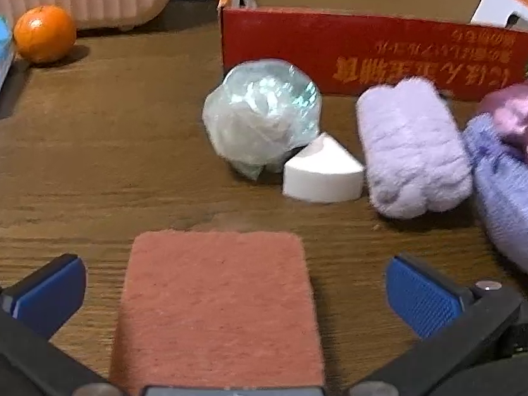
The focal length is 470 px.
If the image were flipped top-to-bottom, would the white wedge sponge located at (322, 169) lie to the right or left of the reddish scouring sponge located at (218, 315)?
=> Right
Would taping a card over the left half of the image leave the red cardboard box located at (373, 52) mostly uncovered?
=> Yes
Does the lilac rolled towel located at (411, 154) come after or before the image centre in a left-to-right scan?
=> After
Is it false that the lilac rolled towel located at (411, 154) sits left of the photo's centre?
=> Yes
